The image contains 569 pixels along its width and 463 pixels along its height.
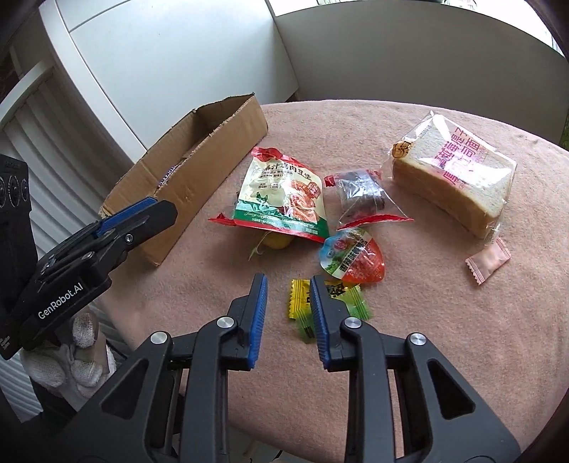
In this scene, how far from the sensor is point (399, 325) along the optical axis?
0.381 ft

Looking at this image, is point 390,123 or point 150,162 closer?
point 390,123

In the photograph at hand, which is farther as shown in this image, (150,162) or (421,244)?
(150,162)

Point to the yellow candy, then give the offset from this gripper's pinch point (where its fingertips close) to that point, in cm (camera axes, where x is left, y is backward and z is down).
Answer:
(297, 299), offset (-0.8, -1.7, 1.5)

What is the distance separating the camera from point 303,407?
0.338 feet

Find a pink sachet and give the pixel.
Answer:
[487, 259]

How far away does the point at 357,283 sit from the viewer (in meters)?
0.139

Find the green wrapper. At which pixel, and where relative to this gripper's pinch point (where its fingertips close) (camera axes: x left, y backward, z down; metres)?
(355, 306), offset (-0.044, 0.002, 0.015)

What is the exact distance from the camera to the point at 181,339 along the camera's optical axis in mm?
69

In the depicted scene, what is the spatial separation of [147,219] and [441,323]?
19.8cm

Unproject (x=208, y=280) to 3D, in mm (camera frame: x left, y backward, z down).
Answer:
(69, -184, 50)

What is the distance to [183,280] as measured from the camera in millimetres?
194

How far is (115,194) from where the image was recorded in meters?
0.272

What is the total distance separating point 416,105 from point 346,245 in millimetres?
262

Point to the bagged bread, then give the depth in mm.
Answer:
[458, 177], 127 mm

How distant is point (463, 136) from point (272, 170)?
0.602 ft

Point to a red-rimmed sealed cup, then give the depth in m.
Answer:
(351, 259), 0.138 m

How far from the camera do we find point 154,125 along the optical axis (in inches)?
13.63

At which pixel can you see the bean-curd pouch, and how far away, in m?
(280, 192), 0.176 m

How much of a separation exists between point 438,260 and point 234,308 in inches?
5.52

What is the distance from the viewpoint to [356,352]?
6.5cm

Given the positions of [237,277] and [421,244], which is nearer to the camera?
[421,244]

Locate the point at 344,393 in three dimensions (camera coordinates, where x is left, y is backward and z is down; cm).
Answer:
(-3.6, -10.2, 10.4)
